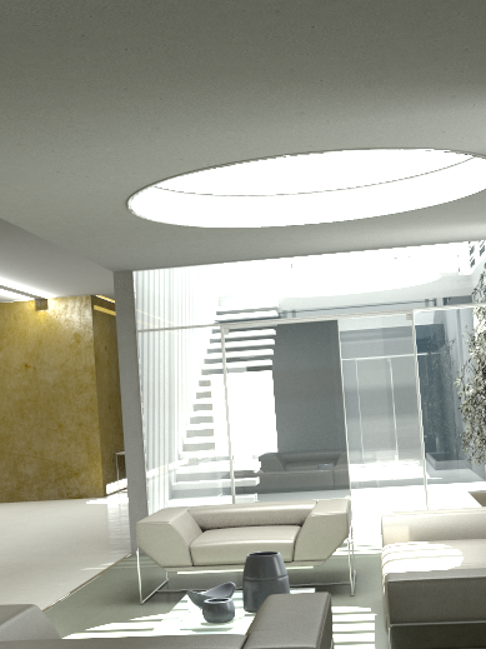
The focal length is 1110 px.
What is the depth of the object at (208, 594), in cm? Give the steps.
Edges: (189, 599), (235, 588)
Real span ≈ 26.5 cm
Span in pixels = √((235 − 189)² + (599 − 588)²) = 47 px
Distance from the camera = focal length × real span ÷ span in pixels = 1110 × 26.5 ÷ 47 = 625.9 cm
